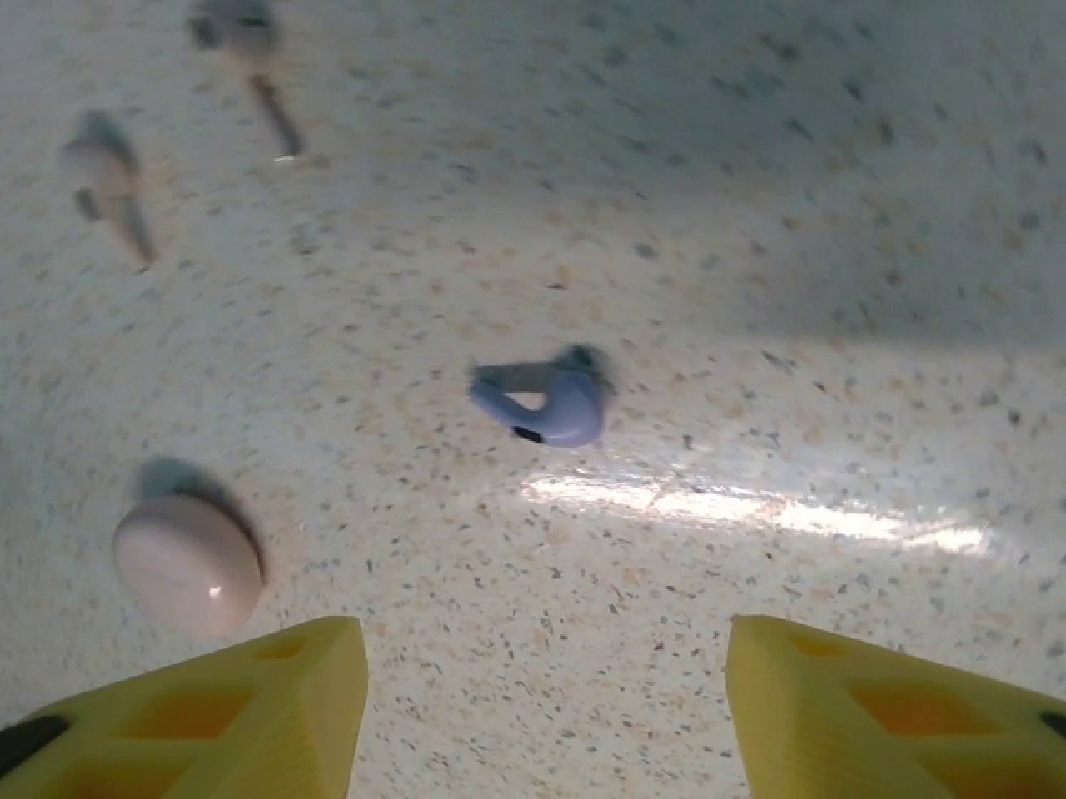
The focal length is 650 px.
check: width of the shut pink case < 8 cm? Return JSON. Answer: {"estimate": true}
In terms of distance to the camera, which is greater: the shut pink case or the loose bud? Return JSON. Answer: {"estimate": "shut pink case"}
